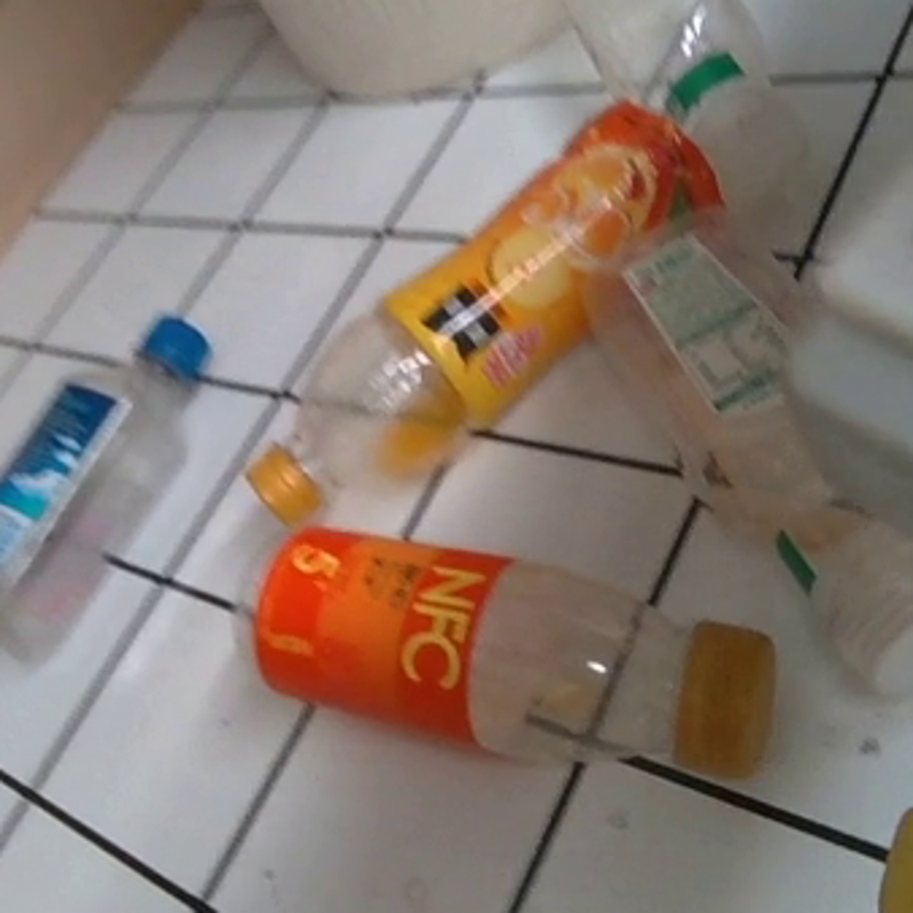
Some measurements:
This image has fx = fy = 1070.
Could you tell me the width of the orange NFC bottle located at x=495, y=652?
~57 millimetres
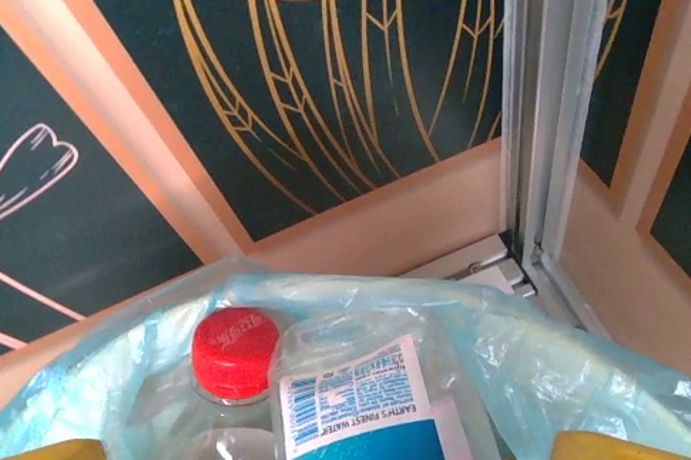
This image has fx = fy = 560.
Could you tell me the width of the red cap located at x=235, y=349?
~28 millimetres
